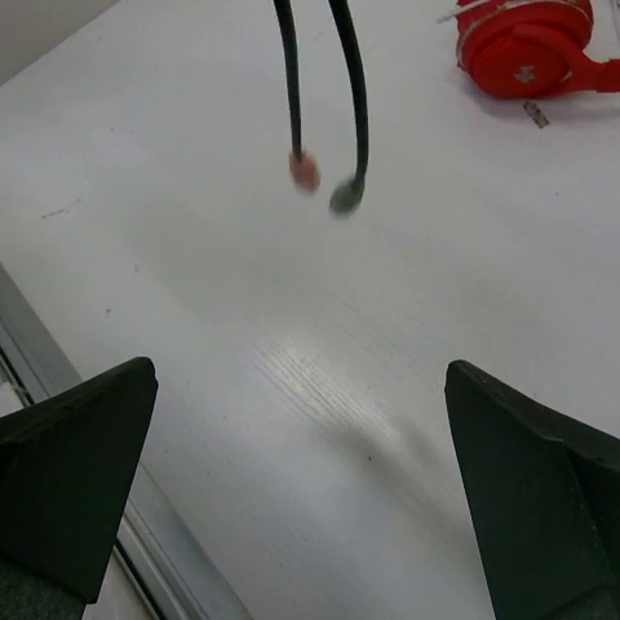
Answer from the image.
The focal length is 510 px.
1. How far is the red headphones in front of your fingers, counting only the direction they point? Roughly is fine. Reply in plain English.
Approx. 28 cm.
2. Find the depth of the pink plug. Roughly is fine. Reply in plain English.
Roughly 40 cm from the viewpoint.
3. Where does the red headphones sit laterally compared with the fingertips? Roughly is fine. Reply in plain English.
About 14 cm right, I think.
